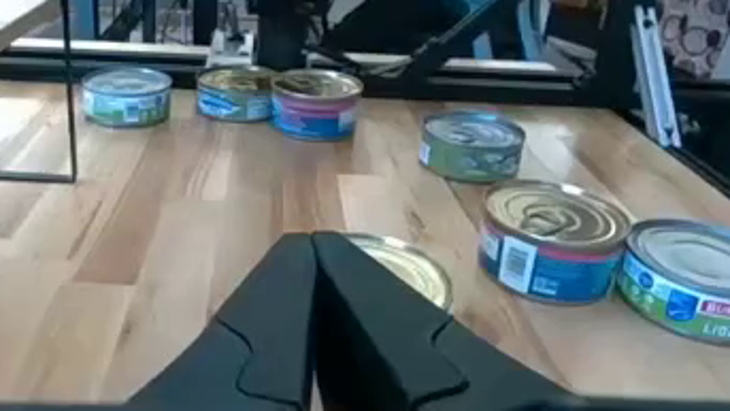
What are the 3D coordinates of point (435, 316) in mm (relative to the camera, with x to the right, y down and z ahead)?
(7, 12, 79)

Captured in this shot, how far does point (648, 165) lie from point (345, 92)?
0.274 meters

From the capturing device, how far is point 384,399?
70 millimetres

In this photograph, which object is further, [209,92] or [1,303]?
[209,92]

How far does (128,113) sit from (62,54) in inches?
8.53

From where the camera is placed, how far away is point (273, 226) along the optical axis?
1.572ft

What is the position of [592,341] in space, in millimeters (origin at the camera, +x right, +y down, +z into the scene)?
(121, 73, 407)

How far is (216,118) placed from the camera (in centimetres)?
65.3

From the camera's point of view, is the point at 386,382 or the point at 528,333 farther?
the point at 528,333

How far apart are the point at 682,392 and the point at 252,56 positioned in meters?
0.532

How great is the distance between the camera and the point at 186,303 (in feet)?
1.277

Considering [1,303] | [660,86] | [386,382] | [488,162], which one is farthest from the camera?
[660,86]

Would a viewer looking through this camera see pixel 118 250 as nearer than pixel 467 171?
Yes

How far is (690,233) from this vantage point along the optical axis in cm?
46.3

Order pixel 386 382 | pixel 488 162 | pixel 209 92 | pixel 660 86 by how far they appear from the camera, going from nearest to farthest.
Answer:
pixel 386 382, pixel 488 162, pixel 209 92, pixel 660 86

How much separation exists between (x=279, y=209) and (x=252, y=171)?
2.75 inches

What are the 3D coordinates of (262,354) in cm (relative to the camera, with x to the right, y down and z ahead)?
(-1.0, 1.4, 6.7)

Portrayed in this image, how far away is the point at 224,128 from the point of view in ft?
2.079

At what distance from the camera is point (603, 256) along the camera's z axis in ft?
1.388

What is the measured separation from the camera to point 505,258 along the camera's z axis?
435 millimetres

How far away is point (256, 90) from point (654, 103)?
388 mm

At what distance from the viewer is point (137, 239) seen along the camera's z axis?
1.455 ft

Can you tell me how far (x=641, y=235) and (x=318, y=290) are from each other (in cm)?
40.6
